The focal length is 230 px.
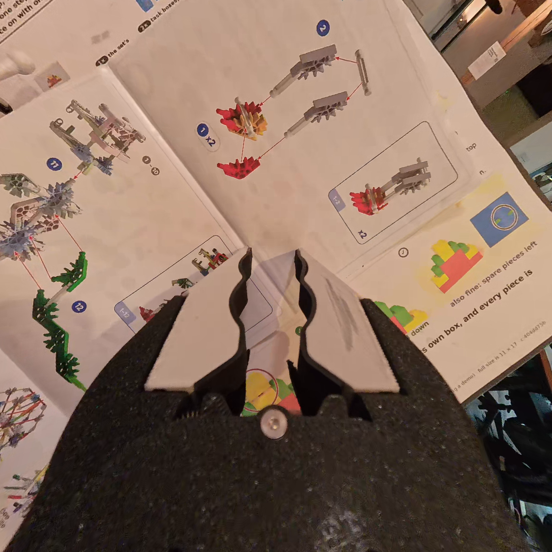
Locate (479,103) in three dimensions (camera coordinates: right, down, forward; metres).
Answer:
(4.255, -3.617, 4.852)

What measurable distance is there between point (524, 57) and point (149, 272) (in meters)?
7.94

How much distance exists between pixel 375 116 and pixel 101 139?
16.5 centimetres

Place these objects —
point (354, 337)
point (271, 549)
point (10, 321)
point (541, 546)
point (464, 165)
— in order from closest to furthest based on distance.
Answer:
point (271, 549) < point (354, 337) < point (10, 321) < point (464, 165) < point (541, 546)

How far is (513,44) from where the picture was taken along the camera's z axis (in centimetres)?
388.4

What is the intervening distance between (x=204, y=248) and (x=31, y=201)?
0.317ft

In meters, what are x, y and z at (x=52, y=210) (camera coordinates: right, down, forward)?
(-0.128, -0.037, 0.132)

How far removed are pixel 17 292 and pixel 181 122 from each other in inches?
5.30

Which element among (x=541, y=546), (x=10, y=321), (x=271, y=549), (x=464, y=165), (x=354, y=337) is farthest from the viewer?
(x=541, y=546)

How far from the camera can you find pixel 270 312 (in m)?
0.16

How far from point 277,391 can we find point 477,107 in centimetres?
22.9

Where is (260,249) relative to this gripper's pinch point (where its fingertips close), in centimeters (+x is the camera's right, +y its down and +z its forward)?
(-1.1, -0.3, 0.1)

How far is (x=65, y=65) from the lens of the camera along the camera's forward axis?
5.83 inches

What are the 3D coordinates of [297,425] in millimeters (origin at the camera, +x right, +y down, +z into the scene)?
(5, 33, 51)

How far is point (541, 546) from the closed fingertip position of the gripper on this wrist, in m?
3.70

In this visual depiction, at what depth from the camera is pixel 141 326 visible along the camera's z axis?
0.470 ft

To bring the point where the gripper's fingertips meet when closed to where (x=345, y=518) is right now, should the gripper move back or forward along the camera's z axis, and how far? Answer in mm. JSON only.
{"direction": "back", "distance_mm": 113}

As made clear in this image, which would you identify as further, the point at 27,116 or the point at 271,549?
the point at 27,116

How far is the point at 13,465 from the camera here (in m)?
0.12

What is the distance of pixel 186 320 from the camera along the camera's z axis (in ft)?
0.27

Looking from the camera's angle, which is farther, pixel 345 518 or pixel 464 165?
pixel 464 165

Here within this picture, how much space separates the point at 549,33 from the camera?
4.35 m

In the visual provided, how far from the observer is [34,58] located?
0.15m

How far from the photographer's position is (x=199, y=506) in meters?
0.04

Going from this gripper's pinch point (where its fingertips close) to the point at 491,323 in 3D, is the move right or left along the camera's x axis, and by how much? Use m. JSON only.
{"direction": "right", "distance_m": 0.143}

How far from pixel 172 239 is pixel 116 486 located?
126 mm

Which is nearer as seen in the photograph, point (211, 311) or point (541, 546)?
point (211, 311)
